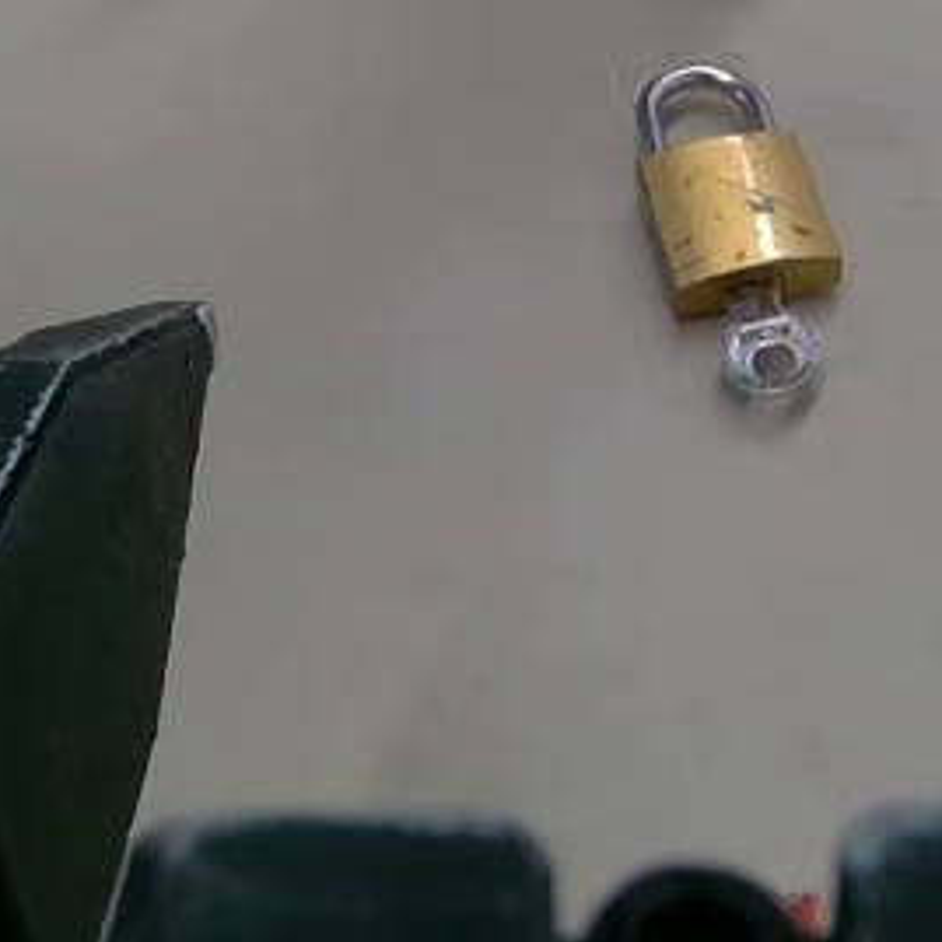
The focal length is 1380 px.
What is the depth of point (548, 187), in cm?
19.8
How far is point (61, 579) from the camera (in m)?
0.070
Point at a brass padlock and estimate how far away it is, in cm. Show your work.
Pixel: (740, 225)
Edge pixels: (659, 249), (819, 209)
Size in the image = sqrt((819 - 659)**2 + (249 - 209)**2) = 165 px
Real size ~ 2.2 cm
Distance = focal length * real size / size in the image = 1380 * 2.2 / 165 = 18.4 cm
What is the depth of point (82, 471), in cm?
7.4
